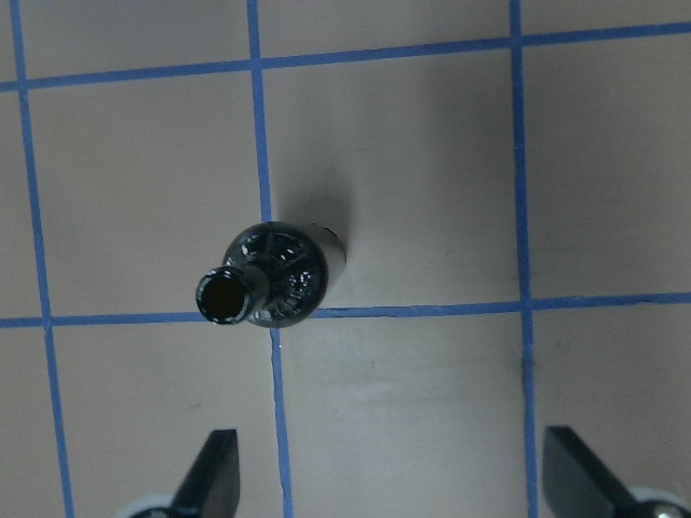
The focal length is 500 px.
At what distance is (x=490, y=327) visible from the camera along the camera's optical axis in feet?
1.55

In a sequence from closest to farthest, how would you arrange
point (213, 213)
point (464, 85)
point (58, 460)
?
point (464, 85), point (213, 213), point (58, 460)

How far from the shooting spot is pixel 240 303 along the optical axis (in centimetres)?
23.5

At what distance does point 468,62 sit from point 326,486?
1.412 feet

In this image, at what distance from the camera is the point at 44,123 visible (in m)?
0.49

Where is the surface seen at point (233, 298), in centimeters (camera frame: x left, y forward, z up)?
(5.5, 23.6, -1.9)

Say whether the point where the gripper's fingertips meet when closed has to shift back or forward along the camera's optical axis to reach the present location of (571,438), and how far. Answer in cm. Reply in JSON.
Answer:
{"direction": "back", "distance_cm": 2.5}

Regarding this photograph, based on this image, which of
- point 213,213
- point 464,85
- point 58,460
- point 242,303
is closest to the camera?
point 242,303

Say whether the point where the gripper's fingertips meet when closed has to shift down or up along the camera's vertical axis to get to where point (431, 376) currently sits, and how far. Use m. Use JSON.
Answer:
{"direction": "down", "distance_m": 0.056}

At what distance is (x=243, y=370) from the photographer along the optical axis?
49.8 cm

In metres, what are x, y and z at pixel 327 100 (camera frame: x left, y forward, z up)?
(0.021, 0.467, 0.147)

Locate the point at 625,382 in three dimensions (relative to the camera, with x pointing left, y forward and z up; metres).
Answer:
(-0.258, 0.467, -0.117)

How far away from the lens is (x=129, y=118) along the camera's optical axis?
0.48 meters

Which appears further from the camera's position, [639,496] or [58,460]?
[58,460]

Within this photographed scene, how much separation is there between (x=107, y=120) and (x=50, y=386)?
0.28m

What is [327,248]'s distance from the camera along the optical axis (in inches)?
15.29

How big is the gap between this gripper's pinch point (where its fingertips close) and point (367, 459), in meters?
0.36

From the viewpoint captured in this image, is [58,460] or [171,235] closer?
[171,235]

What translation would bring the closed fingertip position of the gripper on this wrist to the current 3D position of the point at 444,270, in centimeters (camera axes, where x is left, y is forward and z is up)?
(-7.7, 31.2, 4.7)

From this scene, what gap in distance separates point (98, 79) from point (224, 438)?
1.519 feet

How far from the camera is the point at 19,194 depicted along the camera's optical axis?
1.650ft

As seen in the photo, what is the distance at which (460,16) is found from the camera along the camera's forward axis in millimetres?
451

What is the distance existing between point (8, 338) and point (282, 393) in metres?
0.29

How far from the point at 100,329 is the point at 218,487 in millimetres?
443

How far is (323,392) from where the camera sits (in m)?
0.49

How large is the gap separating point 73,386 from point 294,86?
37.8cm

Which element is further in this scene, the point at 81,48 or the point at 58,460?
the point at 58,460
